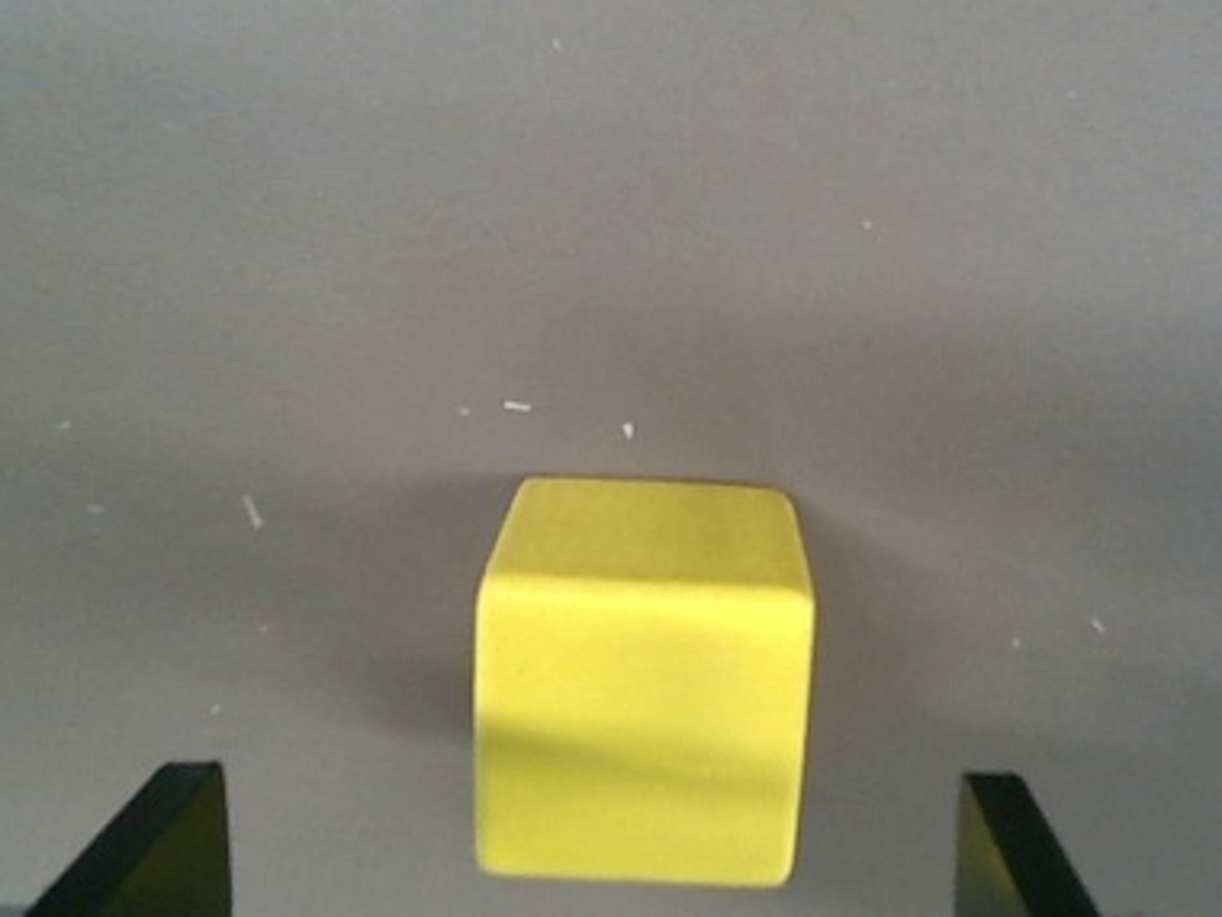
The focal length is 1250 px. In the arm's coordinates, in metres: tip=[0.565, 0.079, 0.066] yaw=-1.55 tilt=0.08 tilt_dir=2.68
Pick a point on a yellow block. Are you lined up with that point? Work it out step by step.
Yellow block: pixel (638, 677)
Where the gripper would land: (618, 720)
Error right in the picture ≈ 0.003 m
Error up in the picture ≈ 0.008 m
Picture right, in the arm's axes = (cos(yaw), sin(yaw)) = (cos(-1.55), sin(-1.55)) = (0.021, -1.000)
Picture up, in the arm's axes = (-sin(yaw), cos(yaw)) = (1.000, 0.021)
Move = error right * picture right + error up * picture up = 0.003 * (0.021, -1.000) + 0.008 * (1.000, 0.021) = (0.008, -0.003) m
Goal = tip + move = (0.565, 0.079) + (0.008, -0.003) = (0.573, 0.076) m
Length of the move = sqrt(0.008^2 + (-0.003)^2) = 0.009 m
Lined up (within 0.02 m)? 0.009 < 0.02, so yes
